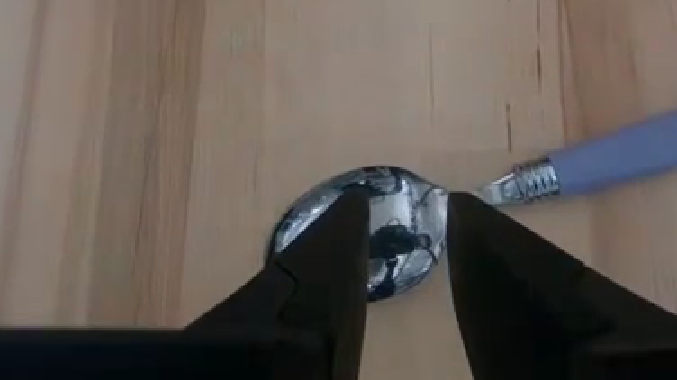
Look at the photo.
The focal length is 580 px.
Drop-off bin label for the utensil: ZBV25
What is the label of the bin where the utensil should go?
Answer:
ZBV25
In this image, how far are the gripper's fingertips from the lavender-blue handle seen at (x=667, y=132)? Answer in a sentence.
Answer:
The lavender-blue handle seen at (x=667, y=132) is 97 millimetres away.
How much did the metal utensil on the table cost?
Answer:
Can't tell from the photo.
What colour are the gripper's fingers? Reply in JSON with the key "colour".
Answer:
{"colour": "black"}
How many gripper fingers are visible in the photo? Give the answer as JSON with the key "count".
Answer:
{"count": 2}
